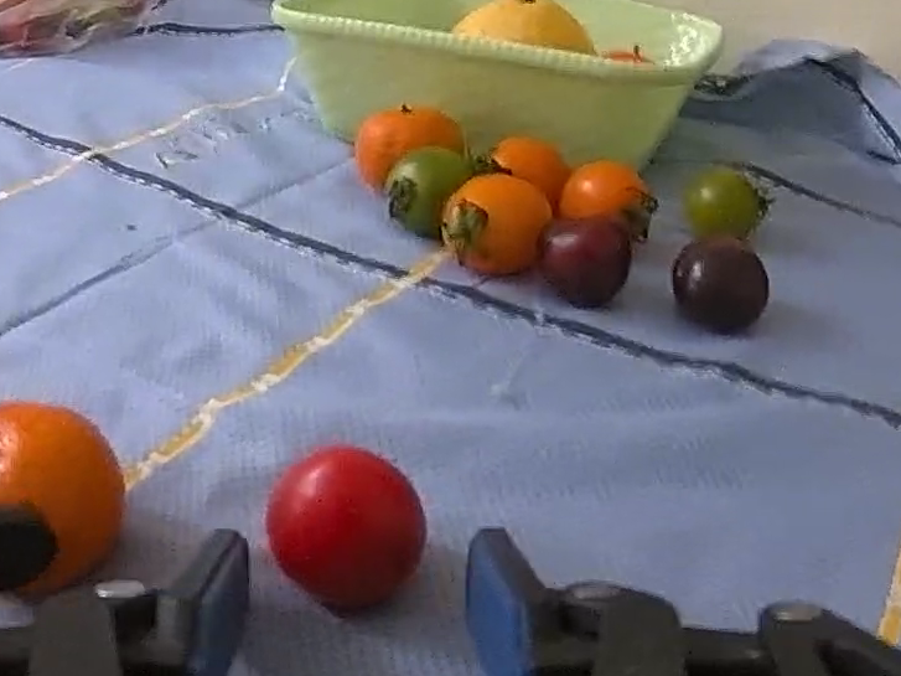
[request] How wide should I open the fingers to get around the red tomato at (346, 526) (centimeters)?
[reply] 2.9 centimeters.
[request] Depth estimate for the red tomato at (346, 526), please. Report lengths in centimeters.
[reply] 14.6 centimeters.
[request] Of the orange tangerine at (30, 489) and the yellow citrus fruit at (524, 19), which has the smaller depth?
[reply] The orange tangerine.
